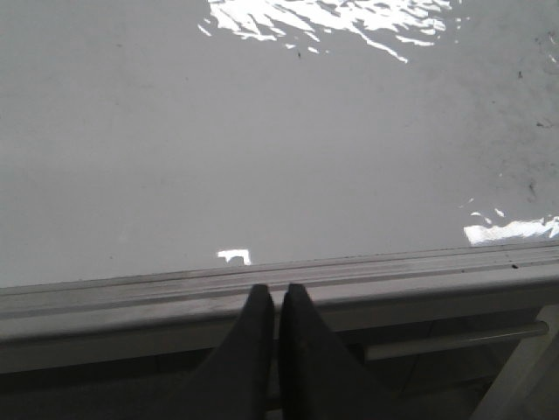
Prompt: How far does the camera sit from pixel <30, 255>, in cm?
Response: about 16.5 cm

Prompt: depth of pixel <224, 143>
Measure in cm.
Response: about 18.5 cm

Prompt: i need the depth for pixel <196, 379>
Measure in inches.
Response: about 2.8 in

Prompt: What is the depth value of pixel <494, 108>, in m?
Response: about 0.217 m

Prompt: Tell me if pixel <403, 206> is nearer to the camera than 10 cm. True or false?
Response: false

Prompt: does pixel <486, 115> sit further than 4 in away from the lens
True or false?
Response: true

